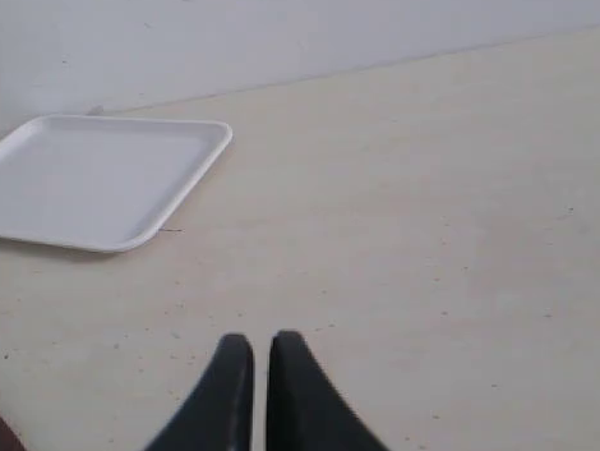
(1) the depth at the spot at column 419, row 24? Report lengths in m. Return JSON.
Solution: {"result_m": 0.651}
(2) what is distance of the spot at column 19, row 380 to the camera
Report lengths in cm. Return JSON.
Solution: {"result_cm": 39.2}
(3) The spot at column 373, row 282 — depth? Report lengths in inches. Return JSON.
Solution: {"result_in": 16.3}
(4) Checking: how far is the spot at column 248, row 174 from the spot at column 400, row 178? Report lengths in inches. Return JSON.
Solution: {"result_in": 5.1}
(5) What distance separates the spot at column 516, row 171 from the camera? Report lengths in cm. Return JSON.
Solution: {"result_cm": 49.1}
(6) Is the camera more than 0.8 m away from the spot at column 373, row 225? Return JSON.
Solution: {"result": false}
